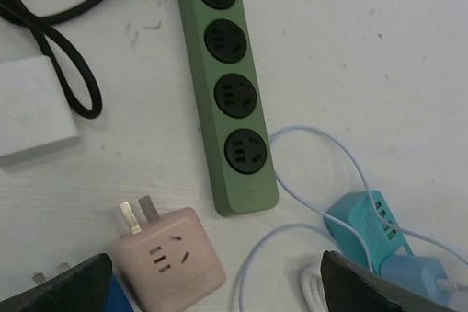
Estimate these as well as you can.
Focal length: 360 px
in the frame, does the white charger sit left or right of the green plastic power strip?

left

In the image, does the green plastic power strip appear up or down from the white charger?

up

